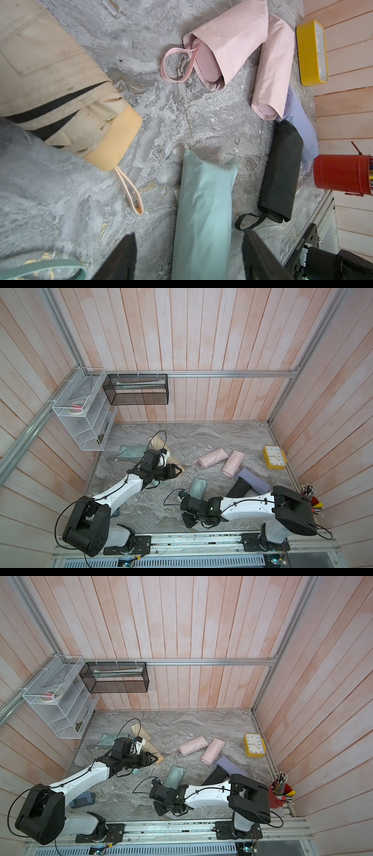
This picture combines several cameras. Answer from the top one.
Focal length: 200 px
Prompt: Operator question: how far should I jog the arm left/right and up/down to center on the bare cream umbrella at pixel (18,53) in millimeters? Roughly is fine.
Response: 89 millimetres to the left, 73 millimetres up

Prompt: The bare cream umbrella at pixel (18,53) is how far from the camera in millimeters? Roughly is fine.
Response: about 104 millimetres

